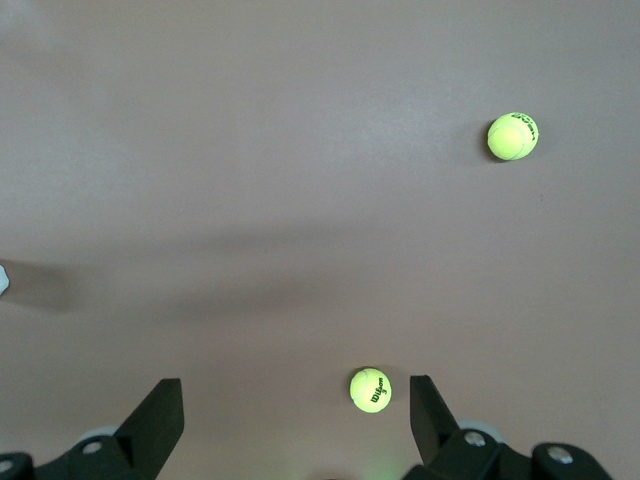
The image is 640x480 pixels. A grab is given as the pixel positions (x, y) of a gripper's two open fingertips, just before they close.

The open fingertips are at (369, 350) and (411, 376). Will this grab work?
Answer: No

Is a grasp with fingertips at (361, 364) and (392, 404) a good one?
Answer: Yes

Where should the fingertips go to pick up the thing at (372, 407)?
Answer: [[350, 403], [392, 373]]

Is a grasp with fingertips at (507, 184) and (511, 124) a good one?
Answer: No

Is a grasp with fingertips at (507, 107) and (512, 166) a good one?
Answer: Yes

